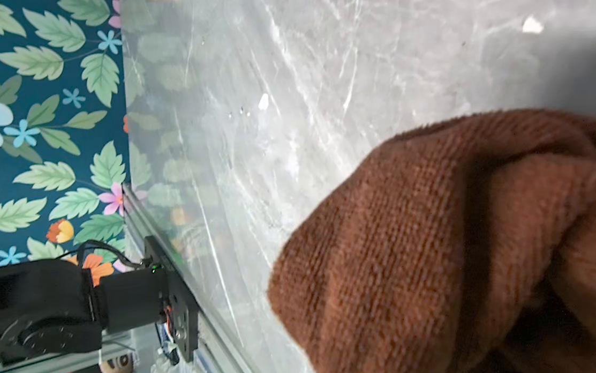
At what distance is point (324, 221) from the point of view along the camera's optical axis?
81mm

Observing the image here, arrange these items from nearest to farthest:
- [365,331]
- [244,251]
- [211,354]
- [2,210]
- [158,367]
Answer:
1. [365,331]
2. [244,251]
3. [211,354]
4. [158,367]
5. [2,210]

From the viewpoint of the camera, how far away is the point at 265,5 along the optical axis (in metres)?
0.24

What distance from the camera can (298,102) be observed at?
21.0 centimetres

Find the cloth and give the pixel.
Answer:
[577,278]

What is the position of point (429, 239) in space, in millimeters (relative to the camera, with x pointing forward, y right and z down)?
(63, 25, 9)

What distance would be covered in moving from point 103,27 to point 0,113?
19.4cm

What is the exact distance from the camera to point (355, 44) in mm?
164

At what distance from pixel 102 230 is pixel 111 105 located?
0.706 ft

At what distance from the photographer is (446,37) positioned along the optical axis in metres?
0.12

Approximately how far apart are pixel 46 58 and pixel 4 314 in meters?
0.44

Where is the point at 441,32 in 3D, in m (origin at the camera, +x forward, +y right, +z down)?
(0.123, 0.052, -0.051)

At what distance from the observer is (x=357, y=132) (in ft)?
0.55

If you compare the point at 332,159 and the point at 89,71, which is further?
the point at 89,71

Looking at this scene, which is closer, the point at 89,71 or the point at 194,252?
the point at 194,252

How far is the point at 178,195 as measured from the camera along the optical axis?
1.479 ft

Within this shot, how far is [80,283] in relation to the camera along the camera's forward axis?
1.400ft

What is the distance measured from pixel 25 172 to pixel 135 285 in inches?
14.49
